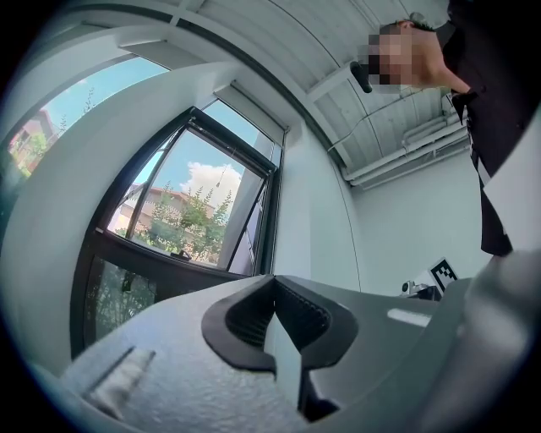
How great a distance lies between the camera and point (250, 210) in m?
0.91

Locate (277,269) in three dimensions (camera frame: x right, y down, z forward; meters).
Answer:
(0.033, 0.271, 0.596)

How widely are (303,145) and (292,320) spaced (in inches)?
39.73

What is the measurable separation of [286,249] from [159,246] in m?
0.69

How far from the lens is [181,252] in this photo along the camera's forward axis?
0.65 metres

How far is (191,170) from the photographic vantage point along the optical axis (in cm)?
67.4

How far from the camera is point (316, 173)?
2.736ft

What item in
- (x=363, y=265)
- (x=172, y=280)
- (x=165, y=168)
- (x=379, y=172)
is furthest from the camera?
(x=379, y=172)

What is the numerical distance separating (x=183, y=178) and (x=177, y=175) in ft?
0.11

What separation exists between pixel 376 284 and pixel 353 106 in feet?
7.13

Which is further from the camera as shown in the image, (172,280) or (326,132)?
(326,132)

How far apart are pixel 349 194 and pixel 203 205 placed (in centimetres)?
184.3

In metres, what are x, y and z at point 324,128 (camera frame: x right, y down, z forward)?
(0.612, -0.994, 1.244)

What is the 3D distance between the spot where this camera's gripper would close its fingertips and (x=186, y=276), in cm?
45.3

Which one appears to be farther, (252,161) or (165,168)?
(252,161)

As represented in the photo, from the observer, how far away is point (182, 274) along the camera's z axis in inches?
14.94

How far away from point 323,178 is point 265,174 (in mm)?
445

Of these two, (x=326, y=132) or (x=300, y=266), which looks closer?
(x=300, y=266)

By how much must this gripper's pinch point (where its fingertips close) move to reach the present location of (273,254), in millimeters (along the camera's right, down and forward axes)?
(5, 157, 543)

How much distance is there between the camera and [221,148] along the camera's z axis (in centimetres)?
73.4

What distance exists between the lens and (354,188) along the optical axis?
1.95 m

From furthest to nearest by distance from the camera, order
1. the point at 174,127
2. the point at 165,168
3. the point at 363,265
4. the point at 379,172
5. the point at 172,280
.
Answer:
the point at 379,172, the point at 363,265, the point at 165,168, the point at 174,127, the point at 172,280

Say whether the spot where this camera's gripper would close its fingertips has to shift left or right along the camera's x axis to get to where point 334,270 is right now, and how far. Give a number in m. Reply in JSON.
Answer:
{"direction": "right", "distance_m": 0.330}

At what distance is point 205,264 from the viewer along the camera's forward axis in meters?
0.71

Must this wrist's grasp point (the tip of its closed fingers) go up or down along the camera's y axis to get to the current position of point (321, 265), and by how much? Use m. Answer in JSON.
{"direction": "down", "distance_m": 0.179}

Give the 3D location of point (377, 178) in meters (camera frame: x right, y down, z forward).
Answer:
(1.647, -0.563, 1.601)

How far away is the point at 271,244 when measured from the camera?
2.200 ft
